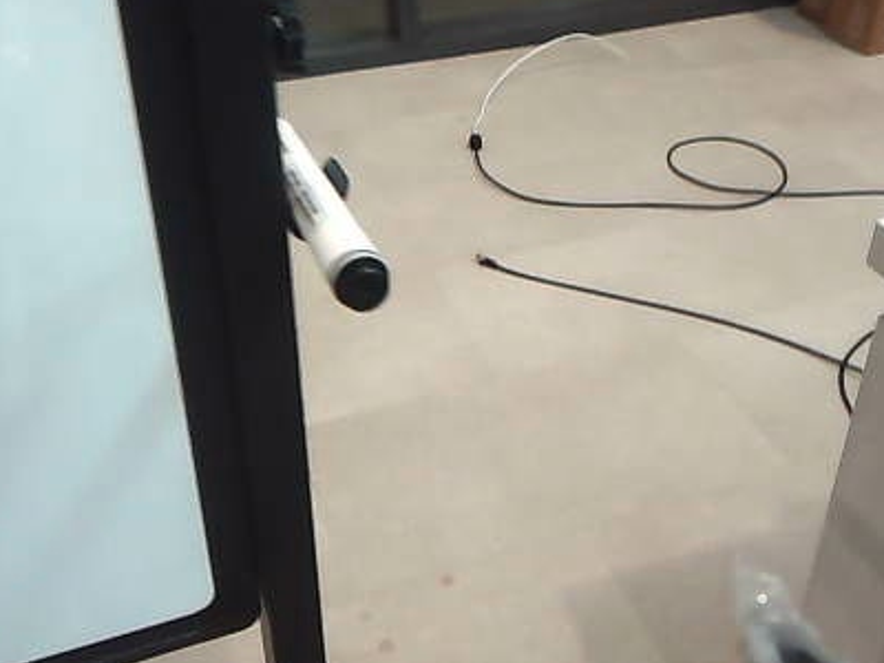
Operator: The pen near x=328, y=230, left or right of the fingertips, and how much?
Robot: Left 27 mm.
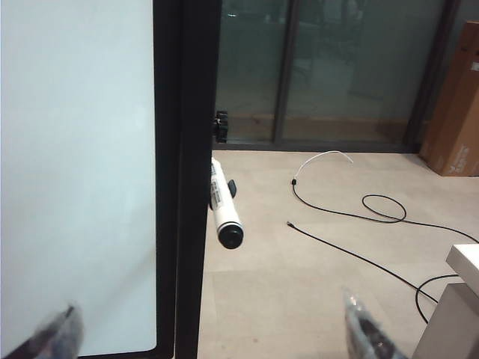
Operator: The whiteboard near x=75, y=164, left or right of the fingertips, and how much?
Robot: Left 103 mm.
